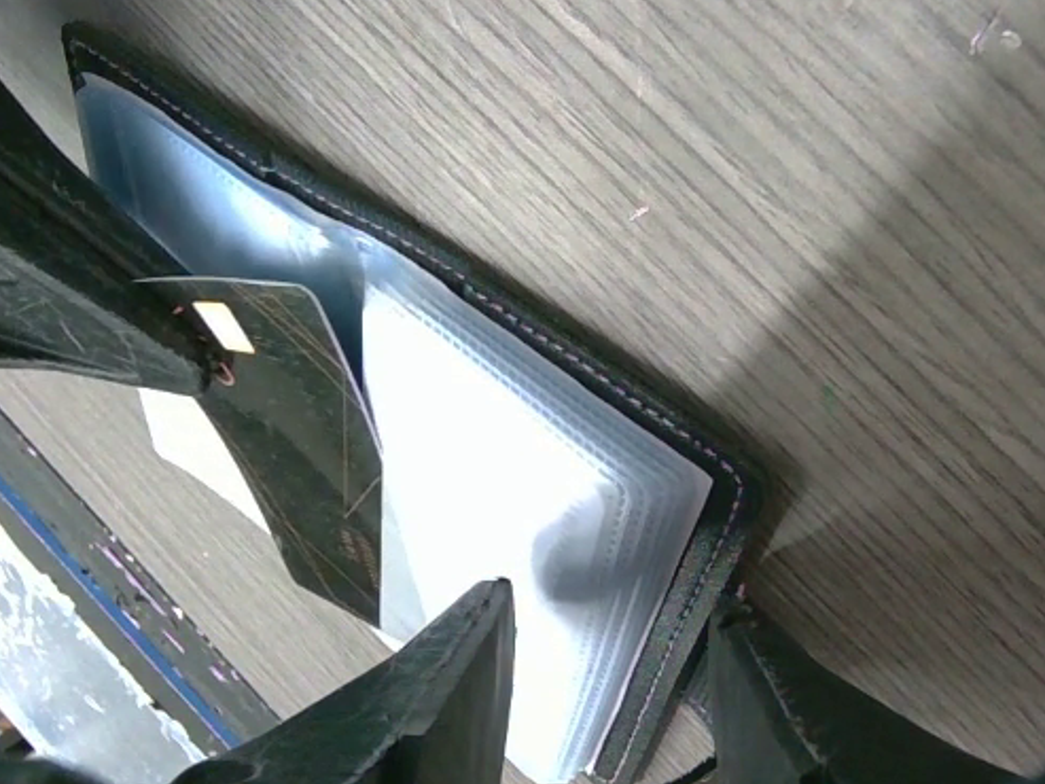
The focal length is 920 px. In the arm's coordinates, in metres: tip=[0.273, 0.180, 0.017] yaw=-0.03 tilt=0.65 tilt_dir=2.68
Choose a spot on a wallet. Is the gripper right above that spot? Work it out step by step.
Wallet: pixel (422, 405)
Spot straight below the gripper: (608, 607)
Error right in the picture ≈ -0.036 m
Error up in the picture ≈ 0.026 m
Picture right, in the arm's axes = (cos(yaw), sin(yaw)) = (cos(-0.03), sin(-0.03)) = (1.000, -0.030)
Picture up, in the arm's axes = (-sin(yaw), cos(yaw)) = (0.030, 1.000)
Move = error right · picture right + error up · picture up = -0.036 · (1.000, -0.030) + 0.026 · (0.030, 1.000) = (-0.035, 0.027) m
Goal = tip + move = (0.273, 0.180) + (-0.035, 0.027) = (0.238, 0.207) m
Distance to move = √((-0.035)² + 0.027²) = 0.044 m
Lined up (within 0.02 m)? 0.044 ≥ 0.02, so no
